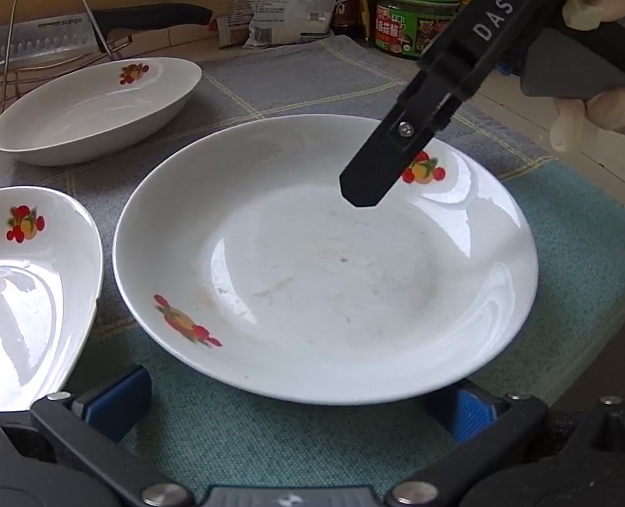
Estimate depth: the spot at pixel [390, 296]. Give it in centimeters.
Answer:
It's roughly 18.2 cm from the lens.
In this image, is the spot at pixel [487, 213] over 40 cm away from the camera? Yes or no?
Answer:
no
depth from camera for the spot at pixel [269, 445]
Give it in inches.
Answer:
5.4 in, roughly.
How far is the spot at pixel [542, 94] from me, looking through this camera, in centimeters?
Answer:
Somewhere near 17.4 cm.
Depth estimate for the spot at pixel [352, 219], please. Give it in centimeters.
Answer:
Around 21.9 cm.
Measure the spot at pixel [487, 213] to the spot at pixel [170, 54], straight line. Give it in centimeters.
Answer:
approx 45.6 cm
